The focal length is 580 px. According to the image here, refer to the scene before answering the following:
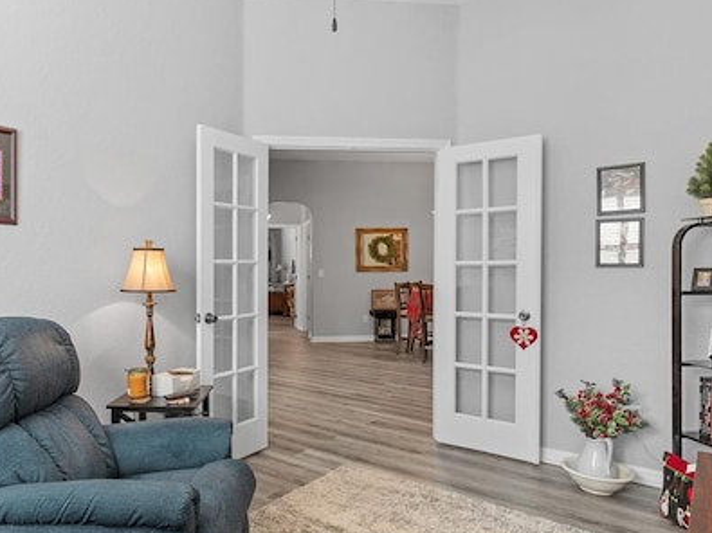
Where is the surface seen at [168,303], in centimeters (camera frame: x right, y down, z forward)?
(-109, 21, 322)

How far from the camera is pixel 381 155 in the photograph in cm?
848

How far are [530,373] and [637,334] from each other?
24.1 inches

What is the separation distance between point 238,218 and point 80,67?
126 centimetres

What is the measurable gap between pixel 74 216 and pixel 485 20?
2.88 m

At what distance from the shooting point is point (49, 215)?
101 inches

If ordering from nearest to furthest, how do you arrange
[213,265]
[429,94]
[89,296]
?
[89,296] → [213,265] → [429,94]

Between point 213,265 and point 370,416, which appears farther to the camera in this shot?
point 370,416

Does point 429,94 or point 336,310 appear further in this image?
point 336,310

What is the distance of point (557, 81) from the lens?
3.69 metres

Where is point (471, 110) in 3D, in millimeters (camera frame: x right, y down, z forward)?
(745, -1034, 3983)

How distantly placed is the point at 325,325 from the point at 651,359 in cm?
614

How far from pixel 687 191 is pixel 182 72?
2.79 meters

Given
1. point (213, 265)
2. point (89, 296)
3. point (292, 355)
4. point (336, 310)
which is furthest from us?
point (336, 310)

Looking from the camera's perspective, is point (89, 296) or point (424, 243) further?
point (424, 243)

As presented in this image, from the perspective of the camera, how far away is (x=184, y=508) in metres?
1.39

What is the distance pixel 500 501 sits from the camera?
9.95ft

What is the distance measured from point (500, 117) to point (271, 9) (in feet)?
5.36

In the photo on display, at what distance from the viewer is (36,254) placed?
250cm

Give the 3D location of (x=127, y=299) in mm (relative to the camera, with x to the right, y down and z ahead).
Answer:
(-1234, 180, 2970)

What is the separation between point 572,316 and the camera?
364cm

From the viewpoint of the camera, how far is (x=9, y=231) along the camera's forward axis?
2.38m

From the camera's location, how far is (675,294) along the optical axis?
298cm
